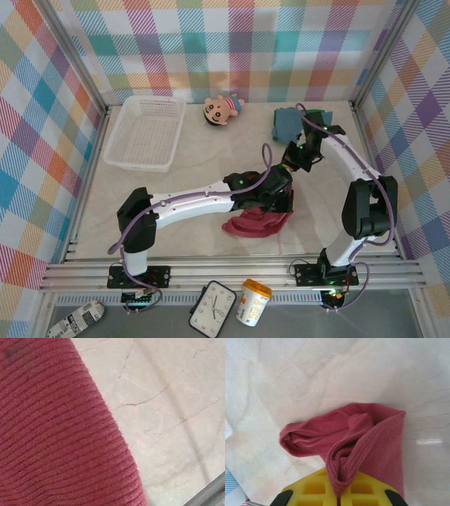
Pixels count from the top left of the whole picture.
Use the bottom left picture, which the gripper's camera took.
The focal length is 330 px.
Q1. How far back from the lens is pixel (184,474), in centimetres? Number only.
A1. 33.0

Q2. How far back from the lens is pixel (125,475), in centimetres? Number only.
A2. 8.2

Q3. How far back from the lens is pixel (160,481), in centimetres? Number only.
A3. 31.2

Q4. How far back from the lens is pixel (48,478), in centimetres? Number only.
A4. 8.8

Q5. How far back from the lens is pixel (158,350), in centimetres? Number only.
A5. 31.7

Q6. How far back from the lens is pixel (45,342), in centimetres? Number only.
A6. 8.5

